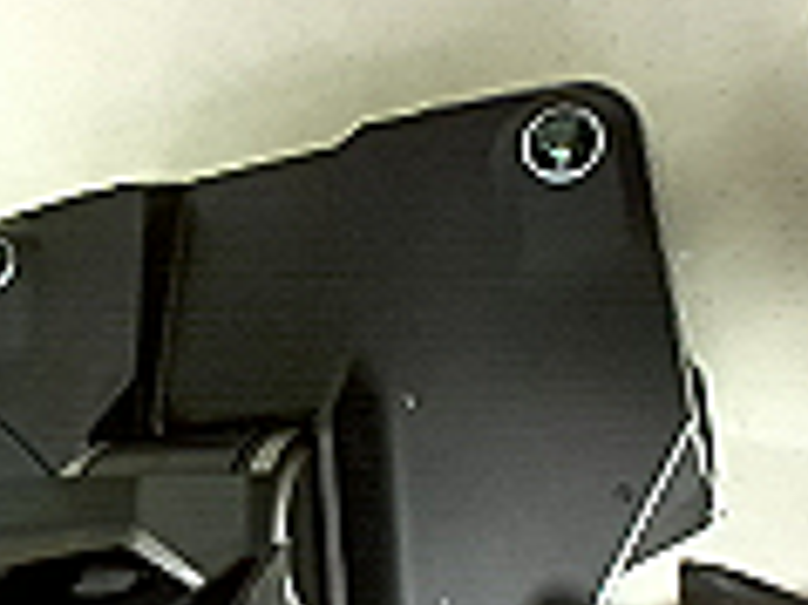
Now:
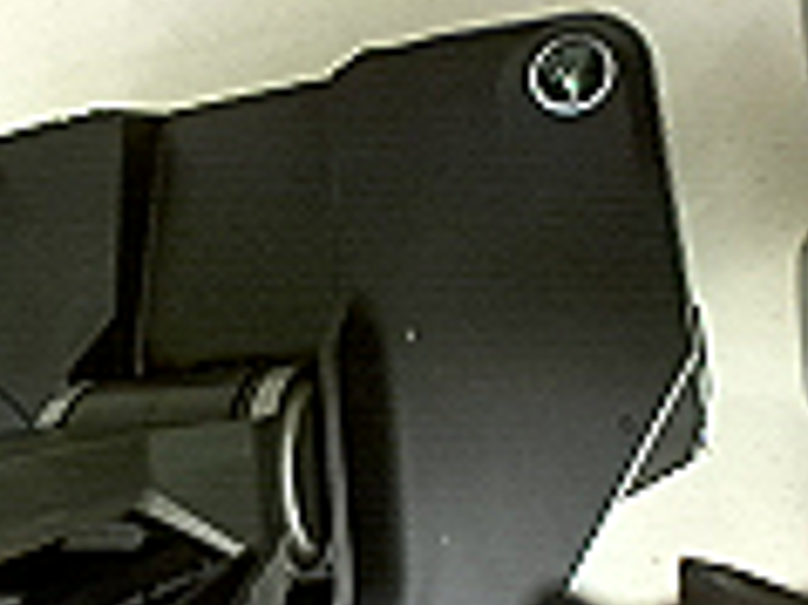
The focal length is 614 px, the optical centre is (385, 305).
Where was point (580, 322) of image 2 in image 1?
[577, 389]
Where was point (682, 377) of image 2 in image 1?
[681, 443]
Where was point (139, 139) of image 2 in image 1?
[161, 209]
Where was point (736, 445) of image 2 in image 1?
[770, 503]
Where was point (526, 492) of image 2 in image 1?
[524, 564]
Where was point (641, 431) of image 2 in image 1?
[641, 498]
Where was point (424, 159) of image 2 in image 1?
[421, 227]
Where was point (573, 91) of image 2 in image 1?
[562, 159]
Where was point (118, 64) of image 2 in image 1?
[155, 130]
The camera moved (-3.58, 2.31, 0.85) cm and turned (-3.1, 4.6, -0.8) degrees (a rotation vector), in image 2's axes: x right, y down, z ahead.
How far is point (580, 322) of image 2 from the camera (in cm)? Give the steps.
Match in image 1: (577, 389)
Lens distortion: small
Corrected for the turn = (577, 389) rotated by (3.1, -4.6, 0.8) degrees = (522, 356)
Shift in x = 522 - 580 = -58 px
Pixels from centre = 522 - 385 = 137 px
Depth = (focal length × move right - pixels from centre × move ahead) / shift = (614 × (-3.58) - 137 × 0.85) / (-58) = (-2198.12 - 116.45) / (-58) = -2314.57 / (-58) = 39.9 cm
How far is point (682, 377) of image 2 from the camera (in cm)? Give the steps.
Match in image 1: (681, 443)
Lens distortion: small
Corrected for the turn = (681, 443) rotated by (3.1, -4.6, 0.8) degrees = (618, 408)
Shift in x = 618 - 682 = -64 px
Pixels from centre = 618 - 385 = 233 px
Depth = (focal length × move right - pixels from centre × move ahead) / shift = (614 × (-3.58) - 233 × 0.85) / (-64) = (-2198.12 - 198.05) / (-64) = -2396.17 / (-64) = 37.4 cm
